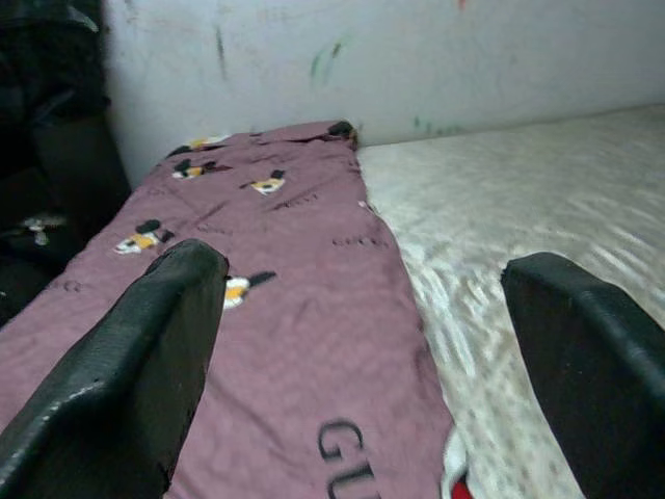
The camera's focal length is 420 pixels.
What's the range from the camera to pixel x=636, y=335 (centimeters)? Close to 6.4 cm.
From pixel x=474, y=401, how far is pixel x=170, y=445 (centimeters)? roughly 43.1 cm
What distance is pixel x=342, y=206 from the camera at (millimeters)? I'd estimate 879 mm.
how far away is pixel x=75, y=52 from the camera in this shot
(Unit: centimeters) Looks like 103.8 cm.
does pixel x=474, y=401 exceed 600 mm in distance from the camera No.
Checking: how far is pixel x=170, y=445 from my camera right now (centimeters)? Maybe 7.1 cm.
